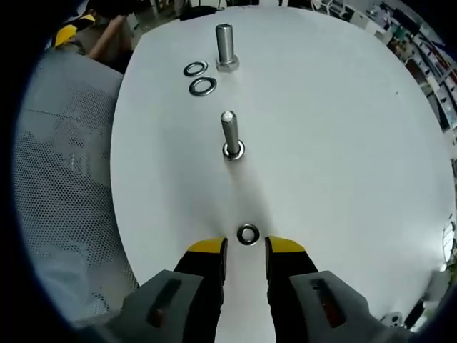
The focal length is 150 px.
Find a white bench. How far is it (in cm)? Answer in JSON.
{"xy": [343, 143], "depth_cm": 14.7}
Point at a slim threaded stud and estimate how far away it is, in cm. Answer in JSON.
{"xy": [229, 135], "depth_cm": 10.3}
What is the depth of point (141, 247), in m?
0.124
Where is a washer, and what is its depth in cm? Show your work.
Pixel: (248, 234)
Edge pixels: (236, 234), (260, 234)
Size in pixels = 260 − 236 = 24 px
True size ≈ 2.1 cm
Distance from the camera = focal length × true size ÷ size in pixels = 150 × 2.1 ÷ 24 = 13.1 cm
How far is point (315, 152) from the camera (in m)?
0.145
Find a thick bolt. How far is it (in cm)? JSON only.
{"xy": [225, 46], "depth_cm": 13.5}
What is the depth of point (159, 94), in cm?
16.9
